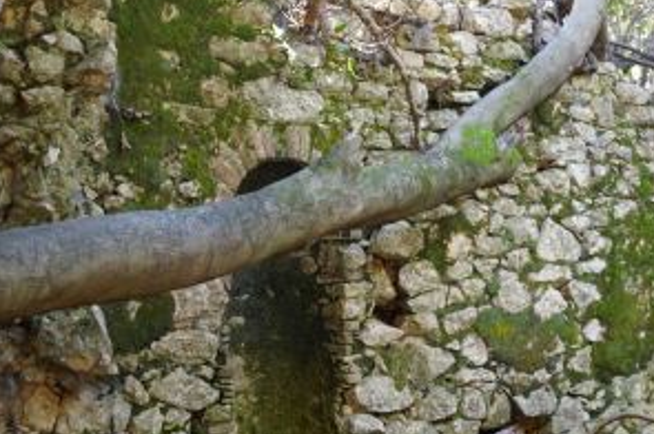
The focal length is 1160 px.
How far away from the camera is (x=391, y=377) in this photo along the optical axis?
5408mm

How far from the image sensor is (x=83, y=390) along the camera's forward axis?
455 cm

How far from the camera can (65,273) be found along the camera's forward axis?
355 centimetres

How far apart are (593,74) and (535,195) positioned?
2.99 ft

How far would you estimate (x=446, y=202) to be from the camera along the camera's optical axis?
18.4 feet

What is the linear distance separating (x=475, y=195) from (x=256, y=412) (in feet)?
5.09

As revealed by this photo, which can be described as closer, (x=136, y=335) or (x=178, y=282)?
(x=178, y=282)

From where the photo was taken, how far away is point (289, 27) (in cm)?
544

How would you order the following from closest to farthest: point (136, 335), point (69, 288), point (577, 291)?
point (69, 288) < point (136, 335) < point (577, 291)

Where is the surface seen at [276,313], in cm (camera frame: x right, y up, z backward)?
(-24, -45, -545)

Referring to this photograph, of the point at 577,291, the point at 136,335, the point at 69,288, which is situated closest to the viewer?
the point at 69,288

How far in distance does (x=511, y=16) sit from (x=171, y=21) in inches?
81.9

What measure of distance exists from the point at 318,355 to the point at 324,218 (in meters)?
1.15

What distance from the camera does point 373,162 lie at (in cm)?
525

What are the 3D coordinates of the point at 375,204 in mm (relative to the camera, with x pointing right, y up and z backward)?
(206, 51, -4855)

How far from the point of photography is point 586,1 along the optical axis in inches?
256

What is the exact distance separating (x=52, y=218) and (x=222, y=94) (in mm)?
1111

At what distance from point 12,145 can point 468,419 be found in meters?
2.55

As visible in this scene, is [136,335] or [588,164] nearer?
[136,335]

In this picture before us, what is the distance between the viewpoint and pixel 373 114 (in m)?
5.60

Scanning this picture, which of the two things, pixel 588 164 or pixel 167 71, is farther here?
pixel 588 164

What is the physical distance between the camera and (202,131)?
16.7 ft

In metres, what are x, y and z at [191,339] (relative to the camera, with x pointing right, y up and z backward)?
(-0.56, -0.51, -4.86)
